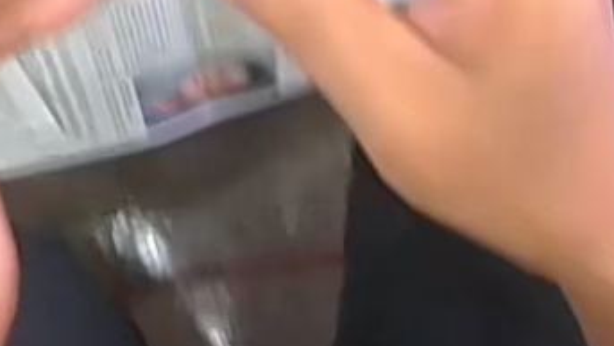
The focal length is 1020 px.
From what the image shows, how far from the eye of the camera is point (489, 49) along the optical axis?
0.22m

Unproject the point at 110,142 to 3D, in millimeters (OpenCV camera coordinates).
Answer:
(-132, -20, 678)

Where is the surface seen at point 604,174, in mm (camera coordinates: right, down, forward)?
(69, 0, 245)

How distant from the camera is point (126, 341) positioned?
646mm

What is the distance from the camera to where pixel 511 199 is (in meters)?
0.24

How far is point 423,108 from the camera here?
22.9cm

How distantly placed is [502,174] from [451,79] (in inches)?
1.12

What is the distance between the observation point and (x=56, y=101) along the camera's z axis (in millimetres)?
618

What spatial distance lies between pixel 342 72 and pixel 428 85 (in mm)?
19

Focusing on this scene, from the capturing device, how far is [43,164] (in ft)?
2.18

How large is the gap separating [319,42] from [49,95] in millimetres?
417

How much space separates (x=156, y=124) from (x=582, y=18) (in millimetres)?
497

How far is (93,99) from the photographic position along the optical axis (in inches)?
24.76

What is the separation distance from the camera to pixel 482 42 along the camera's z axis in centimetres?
21.6

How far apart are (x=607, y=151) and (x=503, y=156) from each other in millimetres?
26

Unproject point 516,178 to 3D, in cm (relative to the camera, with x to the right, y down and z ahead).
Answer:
(4.7, 0.1, 23.7)

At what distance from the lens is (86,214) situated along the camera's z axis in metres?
0.99
